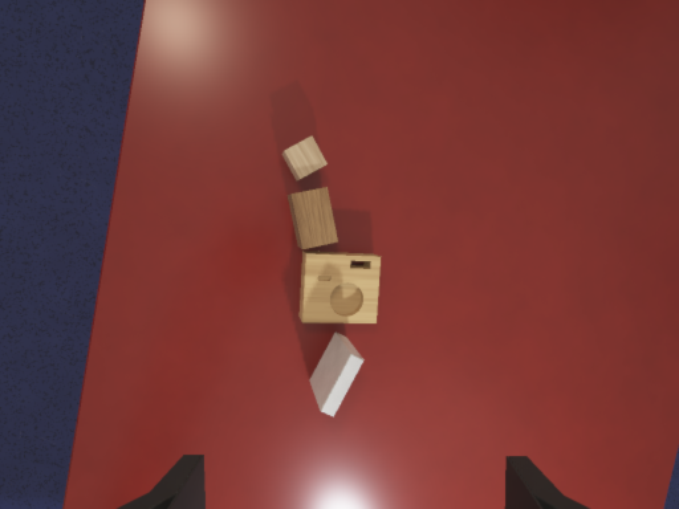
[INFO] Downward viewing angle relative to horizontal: 78°
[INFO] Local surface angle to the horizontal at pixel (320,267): 0°
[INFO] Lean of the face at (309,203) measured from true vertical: 90°
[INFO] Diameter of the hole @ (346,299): 0.03 meters
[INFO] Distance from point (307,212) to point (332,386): 0.15 meters
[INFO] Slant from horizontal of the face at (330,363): 90°
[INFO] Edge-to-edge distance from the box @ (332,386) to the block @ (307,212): 0.09 meters
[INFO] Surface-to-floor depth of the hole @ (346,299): 0.01 meters
